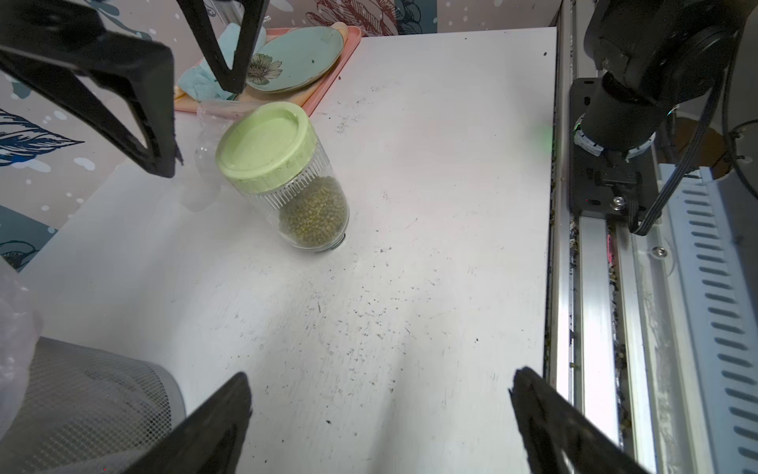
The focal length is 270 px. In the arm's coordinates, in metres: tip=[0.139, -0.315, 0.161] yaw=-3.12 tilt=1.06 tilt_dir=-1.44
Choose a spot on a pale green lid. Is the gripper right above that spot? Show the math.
Pale green lid: at (267, 147)
Spot straight below the gripper: (415, 402)
Gap right in the picture ≈ -0.093 m
Gap up in the picture ≈ 0.160 m
Picture right, in the arm's axes = (cos(yaw), sin(yaw)) = (cos(-3.12), sin(-3.12)) = (-1.000, -0.022)
Picture up, in the arm's axes = (-sin(yaw), cos(yaw)) = (0.022, -1.000)
Move = gap right × picture right + gap up × picture up = -0.093 × (-1.000, -0.022) + 0.160 × (0.022, -1.000) = (0.097, -0.158) m
New position = tip + move = (0.139, -0.315) + (0.097, -0.158) = (0.236, -0.473) m
Length of the move = √(0.097² + (-0.158)²) = 0.185 m
Lined up (within 0.02 m)? 0.185 ≥ 0.02, so no
